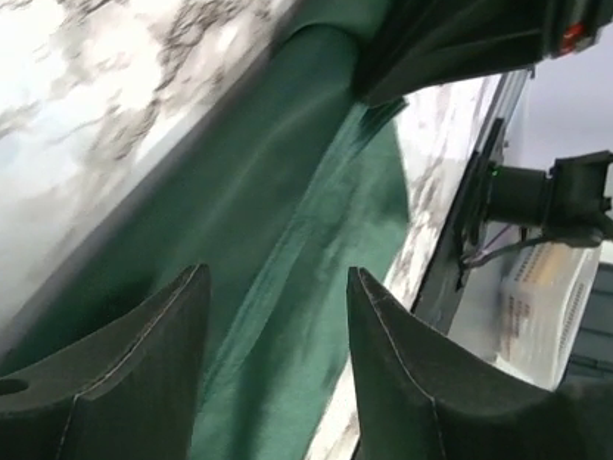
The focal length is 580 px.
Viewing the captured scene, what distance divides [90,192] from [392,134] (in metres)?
0.197

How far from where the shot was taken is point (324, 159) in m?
0.242

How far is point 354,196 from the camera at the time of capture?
28.5 centimetres

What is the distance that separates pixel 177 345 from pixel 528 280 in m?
0.893

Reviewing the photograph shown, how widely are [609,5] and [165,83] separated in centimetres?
17.2

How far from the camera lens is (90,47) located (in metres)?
0.134

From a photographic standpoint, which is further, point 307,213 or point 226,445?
point 307,213

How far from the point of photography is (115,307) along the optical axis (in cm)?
14.9

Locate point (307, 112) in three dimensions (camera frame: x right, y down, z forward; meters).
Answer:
(0.000, -0.045, 0.222)

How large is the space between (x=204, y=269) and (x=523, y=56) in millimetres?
184

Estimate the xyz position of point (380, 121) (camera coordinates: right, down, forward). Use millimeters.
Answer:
(36, -53, 281)

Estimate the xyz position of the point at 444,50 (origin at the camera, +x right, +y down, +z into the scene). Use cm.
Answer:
(5.8, -7.5, 24.0)

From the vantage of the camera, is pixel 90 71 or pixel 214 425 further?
pixel 214 425

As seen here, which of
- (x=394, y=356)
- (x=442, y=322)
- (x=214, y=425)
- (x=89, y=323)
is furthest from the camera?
(x=442, y=322)

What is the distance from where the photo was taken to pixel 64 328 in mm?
137

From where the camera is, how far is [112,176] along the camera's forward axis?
148mm

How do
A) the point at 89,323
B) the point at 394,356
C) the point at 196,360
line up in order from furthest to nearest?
the point at 89,323 > the point at 196,360 > the point at 394,356

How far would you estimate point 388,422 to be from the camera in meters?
0.071

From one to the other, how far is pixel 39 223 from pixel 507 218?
0.551 metres

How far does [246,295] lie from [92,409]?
142 mm

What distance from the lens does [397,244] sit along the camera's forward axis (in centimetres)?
33.7

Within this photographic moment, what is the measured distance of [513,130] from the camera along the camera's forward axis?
76.8 cm

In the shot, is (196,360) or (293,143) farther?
(293,143)
